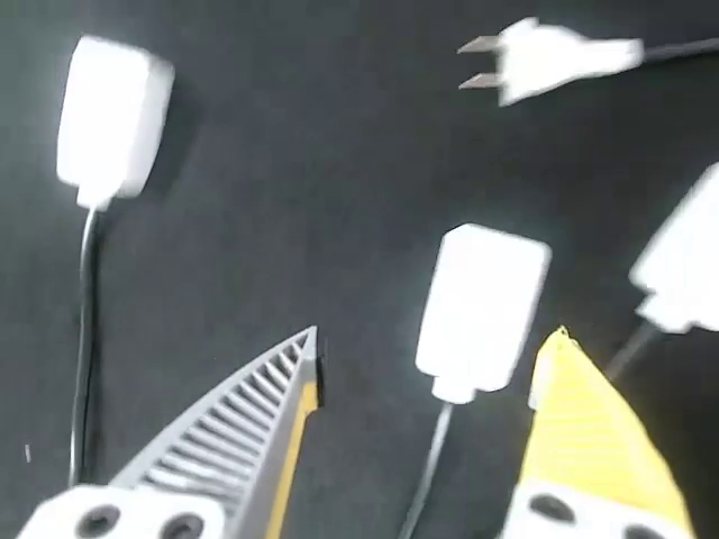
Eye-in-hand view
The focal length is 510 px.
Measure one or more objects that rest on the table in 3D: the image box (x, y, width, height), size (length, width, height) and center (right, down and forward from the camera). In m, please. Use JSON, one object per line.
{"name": "white power adapter", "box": [416, 225, 134, 179], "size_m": [0.060, 0.037, 0.018], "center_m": [0.042, 0.016, 0.181]}
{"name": "white power adapter", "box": [57, 36, 117, 174], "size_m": [0.071, 0.040, 0.023], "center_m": [-0.097, -0.060, 0.199]}

